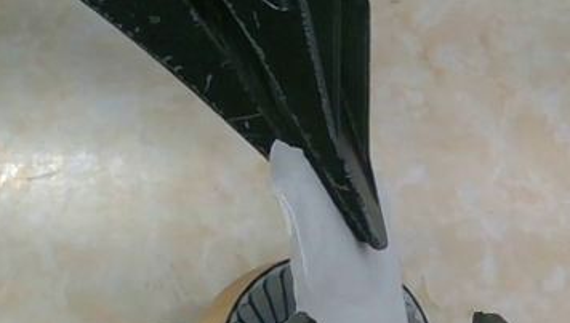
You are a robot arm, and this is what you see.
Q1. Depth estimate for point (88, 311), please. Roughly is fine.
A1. 0.45 m

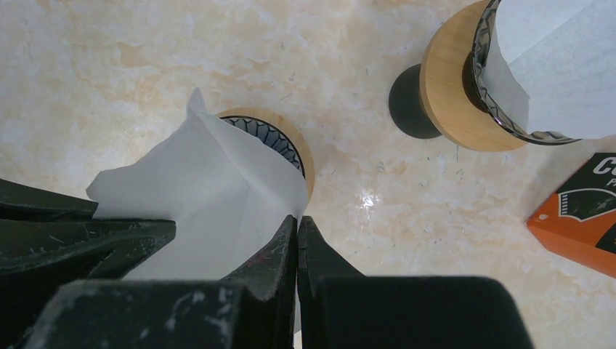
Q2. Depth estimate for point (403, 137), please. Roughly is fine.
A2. 0.39 m

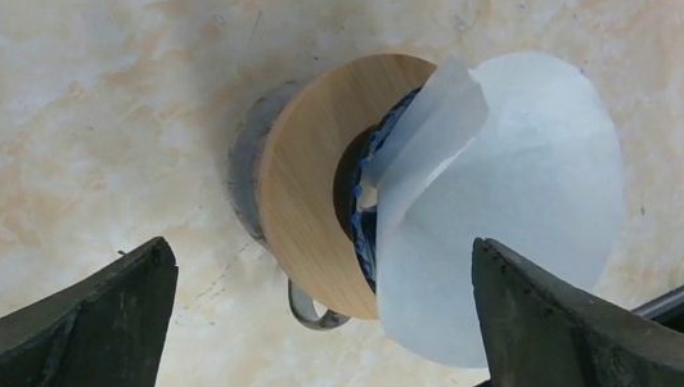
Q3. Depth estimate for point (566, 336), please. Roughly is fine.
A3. 0.09 m

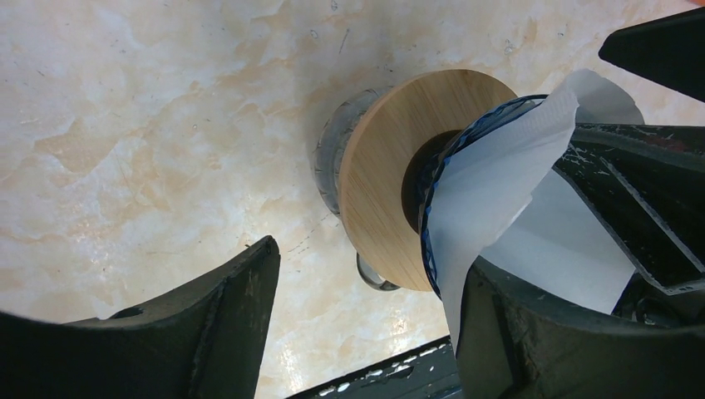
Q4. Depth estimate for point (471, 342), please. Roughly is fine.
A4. 0.11 m

